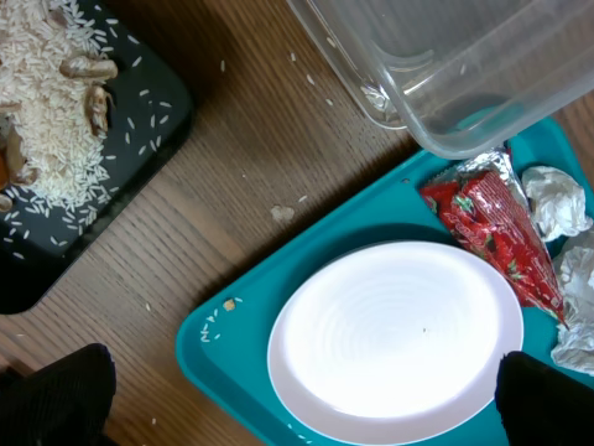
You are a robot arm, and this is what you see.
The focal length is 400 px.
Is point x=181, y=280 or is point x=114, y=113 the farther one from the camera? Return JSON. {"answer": "point x=181, y=280"}
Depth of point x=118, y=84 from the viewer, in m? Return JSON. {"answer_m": 0.231}
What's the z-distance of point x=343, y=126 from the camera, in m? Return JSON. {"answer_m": 0.249}
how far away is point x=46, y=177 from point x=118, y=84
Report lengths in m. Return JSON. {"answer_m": 0.073}
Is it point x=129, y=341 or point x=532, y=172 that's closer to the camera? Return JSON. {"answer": "point x=532, y=172"}
